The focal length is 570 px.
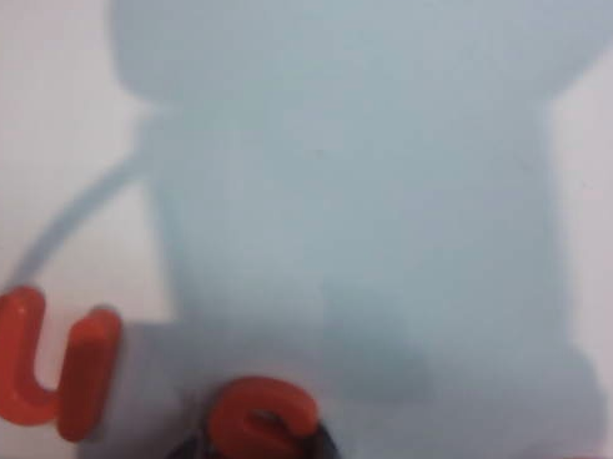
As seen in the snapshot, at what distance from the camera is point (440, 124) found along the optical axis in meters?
0.09

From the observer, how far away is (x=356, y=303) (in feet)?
0.30

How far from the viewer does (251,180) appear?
0.09 metres

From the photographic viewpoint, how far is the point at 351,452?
0.314ft

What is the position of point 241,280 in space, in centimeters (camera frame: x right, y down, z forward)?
(-1.1, 0.8, 9.3)

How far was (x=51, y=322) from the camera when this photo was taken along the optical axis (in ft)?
0.32

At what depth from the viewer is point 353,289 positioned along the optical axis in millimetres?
91

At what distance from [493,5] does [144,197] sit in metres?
0.06

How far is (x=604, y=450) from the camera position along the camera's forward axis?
9.1cm

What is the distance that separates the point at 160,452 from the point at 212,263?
3.5 centimetres

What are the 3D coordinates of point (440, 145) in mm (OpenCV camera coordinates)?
(20, -13, 86)

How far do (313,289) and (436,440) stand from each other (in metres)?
0.03

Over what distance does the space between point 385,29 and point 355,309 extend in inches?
1.72

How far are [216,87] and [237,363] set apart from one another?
0.148 feet

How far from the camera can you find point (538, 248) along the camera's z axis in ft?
0.28

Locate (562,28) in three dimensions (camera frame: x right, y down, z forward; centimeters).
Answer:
(3.7, -2.9, 8.1)

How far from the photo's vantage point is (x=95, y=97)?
91mm

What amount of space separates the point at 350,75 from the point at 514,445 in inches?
2.54
